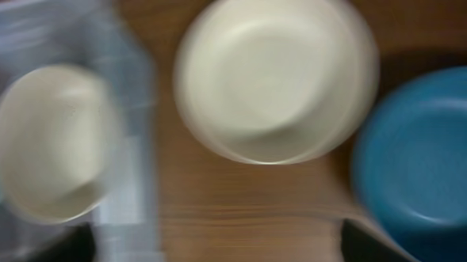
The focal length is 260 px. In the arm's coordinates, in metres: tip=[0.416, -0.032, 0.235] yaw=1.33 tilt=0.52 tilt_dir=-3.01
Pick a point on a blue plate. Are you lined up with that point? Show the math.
Blue plate: at (409, 162)
Spot straight below the gripper: (249, 178)
Offset right in the image ≈ 0.183 m
Offset up in the image ≈ 0.023 m
Image right, in the arm's axes = (cos(yaw), sin(yaw)) = (cos(1.33), sin(1.33)) = (0.238, 0.971)
Image up, in the arm's axes = (-sin(yaw), cos(yaw)) = (-0.971, 0.238)
Move = offset right · image right + offset up · image up = 0.183 · (0.238, 0.971) + 0.023 · (-0.971, 0.238) = (0.021, 0.183) m
Target = tip + move = (0.416, -0.032) + (0.021, 0.183) = (0.437, 0.151) m
Distance to move = √(0.021² + 0.183²) = 0.184 m
Lined up (within 0.02 m)? 0.184 ≥ 0.02, so no
